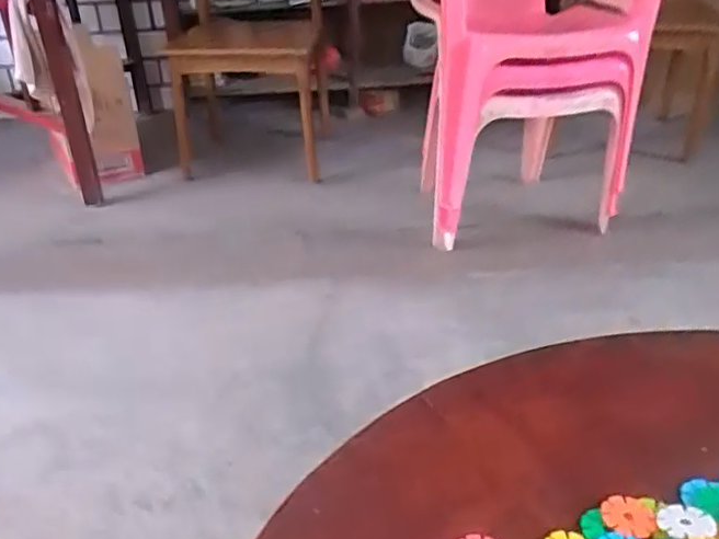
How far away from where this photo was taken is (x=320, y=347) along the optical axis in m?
1.374

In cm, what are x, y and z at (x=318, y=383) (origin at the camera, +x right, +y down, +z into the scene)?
(-7.9, 21.9, 127.0)

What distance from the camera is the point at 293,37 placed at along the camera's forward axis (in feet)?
6.179

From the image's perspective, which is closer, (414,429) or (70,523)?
(414,429)

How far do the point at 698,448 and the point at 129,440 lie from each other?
3.177 feet

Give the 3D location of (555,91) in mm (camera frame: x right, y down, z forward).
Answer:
(415, -377, 1545)

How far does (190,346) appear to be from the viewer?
1407mm

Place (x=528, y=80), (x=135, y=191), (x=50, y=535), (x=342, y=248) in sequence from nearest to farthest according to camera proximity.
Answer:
(x=50, y=535), (x=528, y=80), (x=342, y=248), (x=135, y=191)

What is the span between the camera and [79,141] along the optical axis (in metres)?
1.955

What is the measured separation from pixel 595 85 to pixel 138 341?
44.62 inches

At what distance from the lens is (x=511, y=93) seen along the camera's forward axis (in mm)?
1536

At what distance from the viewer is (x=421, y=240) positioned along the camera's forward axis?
1781 mm

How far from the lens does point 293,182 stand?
210.1cm

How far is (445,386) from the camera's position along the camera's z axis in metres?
0.551

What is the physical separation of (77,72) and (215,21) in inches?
26.52

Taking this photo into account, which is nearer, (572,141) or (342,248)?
(342,248)

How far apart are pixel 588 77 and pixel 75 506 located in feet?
4.329

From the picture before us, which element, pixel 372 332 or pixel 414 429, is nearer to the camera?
pixel 414 429

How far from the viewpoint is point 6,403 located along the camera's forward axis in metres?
1.270

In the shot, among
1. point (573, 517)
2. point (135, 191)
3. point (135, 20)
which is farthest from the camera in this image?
point (135, 20)

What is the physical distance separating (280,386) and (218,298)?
1.133 ft

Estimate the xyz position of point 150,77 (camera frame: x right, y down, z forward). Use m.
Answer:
(-0.768, -0.700, 2.492)

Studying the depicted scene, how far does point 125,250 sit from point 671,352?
4.679 feet
